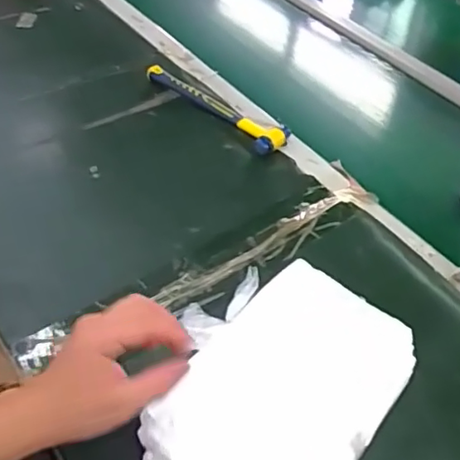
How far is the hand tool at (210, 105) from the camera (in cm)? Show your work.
Edges: (147, 76), (285, 146)
True span across the line of sight: about 22.5 cm
Span in the image = sqrt((285 - 147)^2 + (146 - 76)^2) = 155 px
Focal length: about 560 px
Depth = focal length * true span / span in the image = 560 * 22.5 / 155 = 81.3 cm
